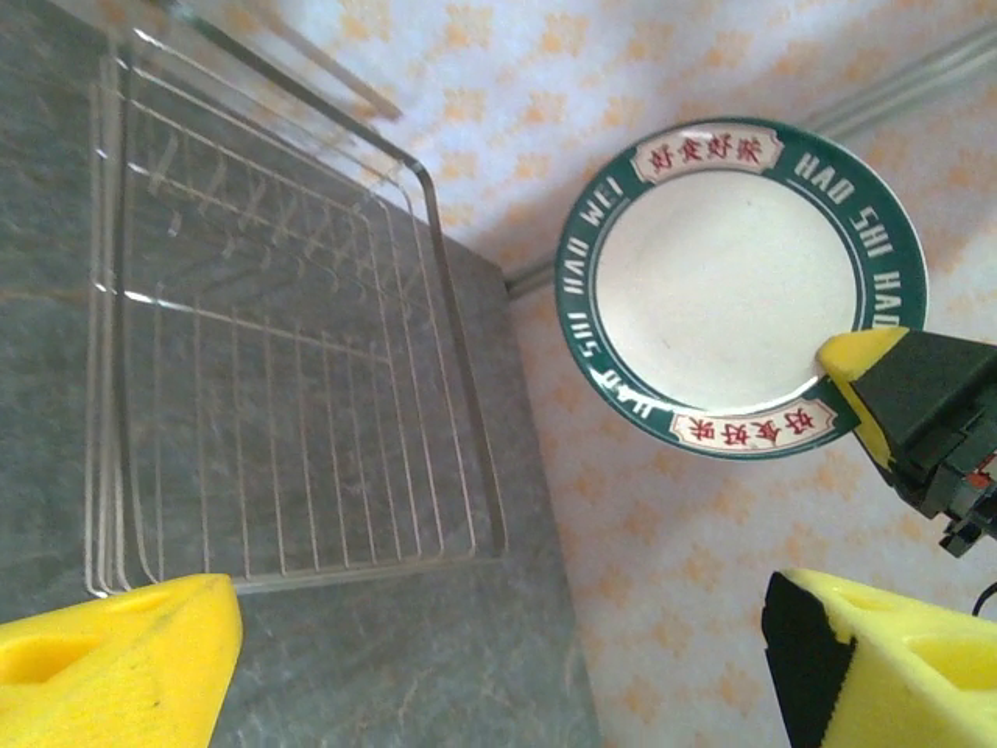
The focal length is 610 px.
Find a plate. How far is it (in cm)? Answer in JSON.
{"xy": [732, 242], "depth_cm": 32.6}
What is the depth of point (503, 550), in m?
0.702
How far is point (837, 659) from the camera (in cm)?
7.3
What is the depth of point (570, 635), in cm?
76.7
